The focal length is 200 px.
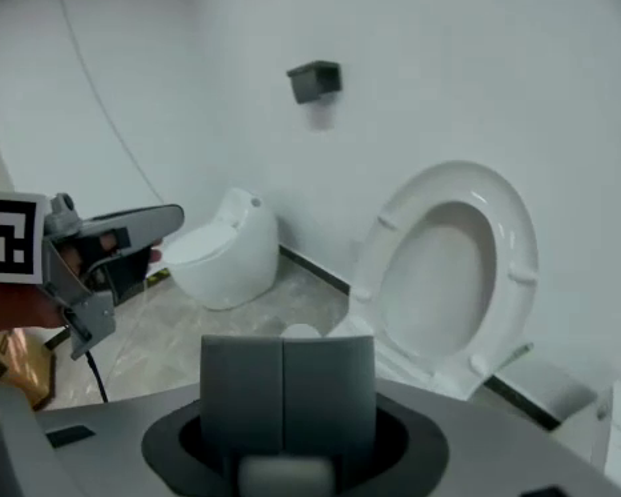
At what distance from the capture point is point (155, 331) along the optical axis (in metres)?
1.005

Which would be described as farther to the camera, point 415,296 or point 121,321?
point 121,321

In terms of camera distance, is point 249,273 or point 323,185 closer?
point 323,185

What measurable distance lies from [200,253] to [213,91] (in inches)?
48.71

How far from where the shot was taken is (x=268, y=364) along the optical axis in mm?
66

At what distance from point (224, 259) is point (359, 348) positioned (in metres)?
0.980

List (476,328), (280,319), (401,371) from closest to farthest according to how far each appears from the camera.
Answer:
(476,328) → (401,371) → (280,319)

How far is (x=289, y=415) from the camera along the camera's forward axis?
0.058 meters

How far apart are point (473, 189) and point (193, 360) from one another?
4.055 feet

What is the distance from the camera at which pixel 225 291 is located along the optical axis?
3.412 feet

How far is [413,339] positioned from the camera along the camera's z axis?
1.379 feet

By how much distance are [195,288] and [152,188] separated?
863 millimetres

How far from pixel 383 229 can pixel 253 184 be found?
120.3 centimetres

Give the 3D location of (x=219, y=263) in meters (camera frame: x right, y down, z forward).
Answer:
(-0.451, 0.067, 0.938)

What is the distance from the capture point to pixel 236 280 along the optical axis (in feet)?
3.414

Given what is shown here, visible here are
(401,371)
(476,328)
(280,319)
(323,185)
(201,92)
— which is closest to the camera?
(476,328)

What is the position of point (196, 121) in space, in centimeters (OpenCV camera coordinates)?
(-81.8, -96.4, 126.0)

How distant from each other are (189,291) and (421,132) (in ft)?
4.088

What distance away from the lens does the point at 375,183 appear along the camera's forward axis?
0.752 meters

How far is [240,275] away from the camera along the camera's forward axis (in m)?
1.041

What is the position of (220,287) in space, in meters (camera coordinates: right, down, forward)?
(-0.485, 0.204, 1.011)

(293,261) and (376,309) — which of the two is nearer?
(376,309)

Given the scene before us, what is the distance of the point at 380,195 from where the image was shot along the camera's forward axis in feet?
2.484
